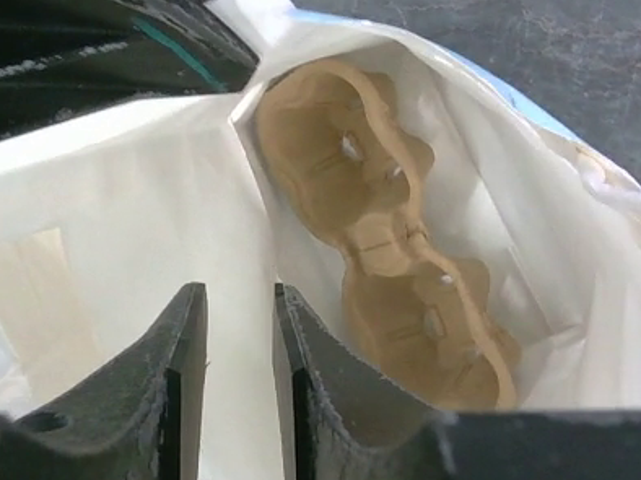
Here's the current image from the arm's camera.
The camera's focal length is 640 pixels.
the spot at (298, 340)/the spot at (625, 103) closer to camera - the spot at (298, 340)
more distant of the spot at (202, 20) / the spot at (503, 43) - the spot at (503, 43)
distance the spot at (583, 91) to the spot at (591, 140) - 29 millimetres
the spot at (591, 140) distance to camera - 389 millimetres
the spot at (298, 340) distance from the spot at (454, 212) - 266 millimetres
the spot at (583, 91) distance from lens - 387 millimetres
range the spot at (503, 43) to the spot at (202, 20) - 299 millimetres
